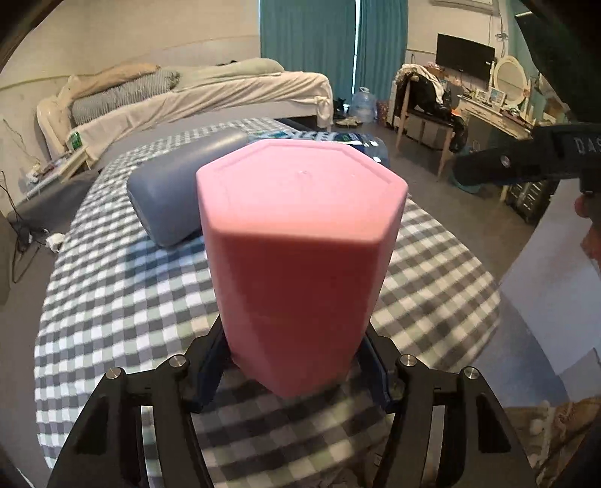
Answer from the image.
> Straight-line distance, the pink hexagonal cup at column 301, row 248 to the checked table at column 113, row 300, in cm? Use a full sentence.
The 3D distance between the pink hexagonal cup at column 301, row 248 and the checked table at column 113, row 300 comes to 16.4 cm.
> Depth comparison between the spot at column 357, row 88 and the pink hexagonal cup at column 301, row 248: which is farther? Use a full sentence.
Measured from the camera, the farther of the spot at column 357, row 88 and the pink hexagonal cup at column 301, row 248 is the spot at column 357, row 88.
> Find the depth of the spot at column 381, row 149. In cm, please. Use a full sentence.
Along the camera's viewing axis, the spot at column 381, row 149 is 16.3 cm out.
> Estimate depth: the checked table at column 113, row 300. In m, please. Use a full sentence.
The camera is separated from the checked table at column 113, row 300 by 0.134 m.
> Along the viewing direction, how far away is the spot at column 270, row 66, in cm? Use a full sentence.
The z-distance from the camera to the spot at column 270, row 66 is 157.4 cm.
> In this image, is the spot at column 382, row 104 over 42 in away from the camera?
yes
